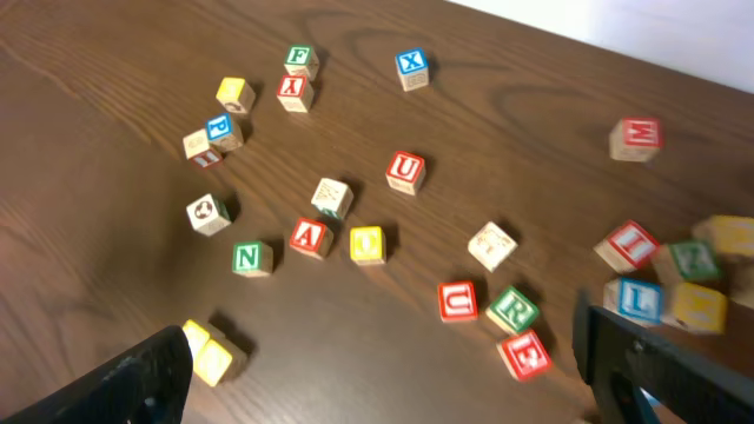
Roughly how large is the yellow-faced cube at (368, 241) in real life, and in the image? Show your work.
Physical span ≈ 3.5 cm
Opposite edges: (368, 227), (368, 264)
Span in pixels = 264 - 227 = 37 px
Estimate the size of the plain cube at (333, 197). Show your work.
Physical span ≈ 3.6 cm
Opposite edges: (316, 191), (349, 204)
Span in pixels = √((349 - 316)² + (204 - 191)²) = 35 px
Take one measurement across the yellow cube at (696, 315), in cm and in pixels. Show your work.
Physical span ≈ 3.5 cm
Opposite edges: (694, 331), (702, 287)
Span in pixels = √((702 - 694)² + (331 - 287)²) = 45 px
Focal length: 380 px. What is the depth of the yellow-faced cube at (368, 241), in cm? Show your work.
Depth = focal length · physical span / span in pixels = 380 · 3.5 / 37 = 35.9 cm
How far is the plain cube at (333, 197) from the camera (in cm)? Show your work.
Depth = focal length · physical span / span in pixels = 380 · 3.6 / 35 = 39.1 cm
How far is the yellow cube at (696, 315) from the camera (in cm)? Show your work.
Depth = focal length · physical span / span in pixels = 380 · 3.5 / 45 = 29.6 cm
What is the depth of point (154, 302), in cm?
41.2
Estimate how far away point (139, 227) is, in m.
0.448
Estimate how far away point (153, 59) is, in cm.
54.2
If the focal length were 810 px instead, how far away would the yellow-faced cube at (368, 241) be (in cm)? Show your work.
Depth = focal length · physical span / span in pixels = 810 · 3.5 / 37 = 76.6 cm
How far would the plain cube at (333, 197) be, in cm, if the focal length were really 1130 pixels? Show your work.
Depth = focal length · physical span / span in pixels = 1130 · 3.6 / 35 = 116.2 cm
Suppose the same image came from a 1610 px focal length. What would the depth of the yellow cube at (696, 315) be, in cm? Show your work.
Depth = focal length · physical span / span in pixels = 1610 · 3.5 / 45 = 125.2 cm
